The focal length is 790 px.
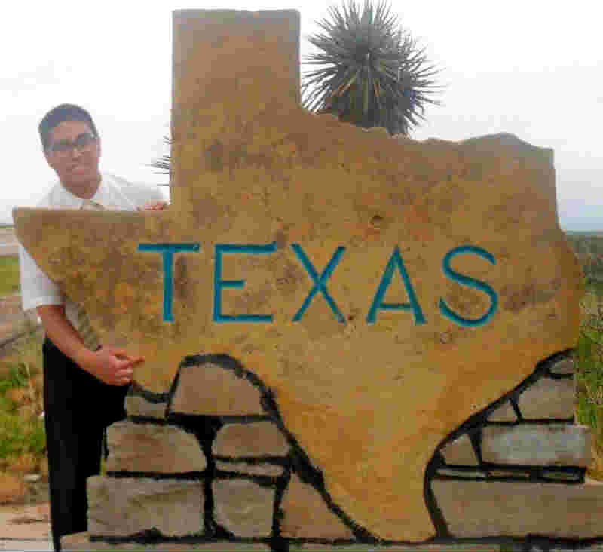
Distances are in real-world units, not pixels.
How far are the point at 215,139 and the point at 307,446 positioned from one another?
1.15 m

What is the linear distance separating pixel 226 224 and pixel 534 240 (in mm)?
1119

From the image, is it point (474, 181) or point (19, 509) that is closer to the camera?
point (474, 181)

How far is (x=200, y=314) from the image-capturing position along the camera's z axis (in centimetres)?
282

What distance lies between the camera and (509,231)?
2869 millimetres

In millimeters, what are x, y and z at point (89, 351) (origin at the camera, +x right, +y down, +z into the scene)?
(-764, 270, 2838)

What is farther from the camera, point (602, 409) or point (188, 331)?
point (602, 409)

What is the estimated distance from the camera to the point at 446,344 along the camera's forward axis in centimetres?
285

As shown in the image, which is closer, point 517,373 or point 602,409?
point 517,373

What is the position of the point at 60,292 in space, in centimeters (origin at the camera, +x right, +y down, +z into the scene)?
(-89, 6, 292)

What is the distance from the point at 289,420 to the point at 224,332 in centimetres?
39

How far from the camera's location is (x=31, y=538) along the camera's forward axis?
4480 mm

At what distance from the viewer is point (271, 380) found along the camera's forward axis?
9.25ft

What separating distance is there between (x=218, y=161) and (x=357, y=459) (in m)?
1.18

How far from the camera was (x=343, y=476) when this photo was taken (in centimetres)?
283

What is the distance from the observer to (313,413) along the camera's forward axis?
9.27ft

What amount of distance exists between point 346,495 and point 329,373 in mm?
443

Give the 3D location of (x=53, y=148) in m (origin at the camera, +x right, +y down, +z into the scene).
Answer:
(-0.95, -0.49, 3.04)

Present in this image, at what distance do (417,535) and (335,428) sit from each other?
1.58 ft

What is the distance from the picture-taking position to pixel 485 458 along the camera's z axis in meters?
2.83

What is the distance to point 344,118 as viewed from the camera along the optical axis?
1043cm

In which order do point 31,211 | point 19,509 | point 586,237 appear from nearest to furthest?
1. point 31,211
2. point 19,509
3. point 586,237

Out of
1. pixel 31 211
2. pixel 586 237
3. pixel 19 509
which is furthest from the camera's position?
pixel 586 237
